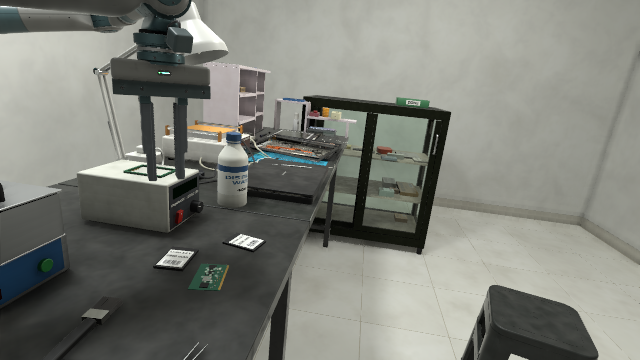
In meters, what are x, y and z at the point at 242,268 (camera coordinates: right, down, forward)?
(-0.125, 0.143, 0.541)

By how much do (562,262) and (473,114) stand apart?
140.7 cm

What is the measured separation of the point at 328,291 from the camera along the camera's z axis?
1773mm

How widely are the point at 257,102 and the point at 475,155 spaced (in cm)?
218.9

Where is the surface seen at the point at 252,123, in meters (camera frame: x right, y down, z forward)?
(-0.351, -0.294, 1.738)

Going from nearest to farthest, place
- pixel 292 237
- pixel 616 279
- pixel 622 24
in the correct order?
pixel 292 237 < pixel 616 279 < pixel 622 24

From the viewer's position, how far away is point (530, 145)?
3.062 metres

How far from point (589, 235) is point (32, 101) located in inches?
162.31

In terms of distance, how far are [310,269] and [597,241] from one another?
2.557 m

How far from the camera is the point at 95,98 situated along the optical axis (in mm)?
2062

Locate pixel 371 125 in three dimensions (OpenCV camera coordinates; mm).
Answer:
(323, -342, 2100)

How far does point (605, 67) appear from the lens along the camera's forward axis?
9.244 feet

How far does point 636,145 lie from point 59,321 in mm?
3640

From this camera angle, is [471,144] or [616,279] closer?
[616,279]

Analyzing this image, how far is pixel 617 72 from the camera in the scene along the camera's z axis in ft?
9.234

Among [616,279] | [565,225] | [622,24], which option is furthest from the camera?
[565,225]

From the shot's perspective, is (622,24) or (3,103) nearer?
(3,103)

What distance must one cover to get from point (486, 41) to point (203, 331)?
10.697ft

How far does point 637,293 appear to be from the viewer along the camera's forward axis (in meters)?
2.065

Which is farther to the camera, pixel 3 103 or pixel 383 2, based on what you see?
pixel 383 2

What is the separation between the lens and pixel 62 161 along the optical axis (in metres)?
1.893

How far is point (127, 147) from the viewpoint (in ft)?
7.874

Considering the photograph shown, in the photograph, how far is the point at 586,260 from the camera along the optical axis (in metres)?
2.450
